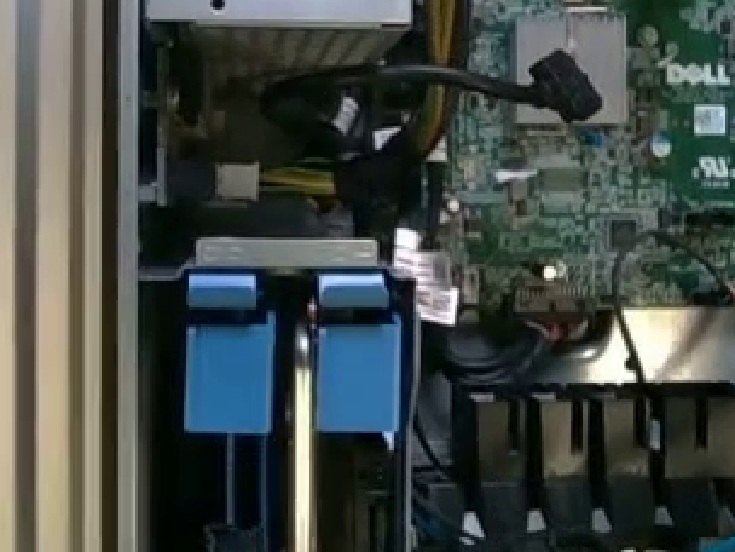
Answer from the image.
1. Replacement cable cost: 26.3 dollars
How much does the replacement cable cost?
The replacement cable costs 26.3 dollars.
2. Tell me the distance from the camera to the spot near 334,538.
24.6 cm
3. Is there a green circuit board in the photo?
Yes, there is.
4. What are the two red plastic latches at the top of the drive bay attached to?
The two plastic latches there are blue, not red, and they sit just below a grey metal bracket.
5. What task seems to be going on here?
Working inside an open computer
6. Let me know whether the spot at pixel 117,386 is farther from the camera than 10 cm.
Yes
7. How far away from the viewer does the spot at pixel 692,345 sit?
41.2 cm
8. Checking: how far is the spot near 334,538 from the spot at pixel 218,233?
9.2 cm
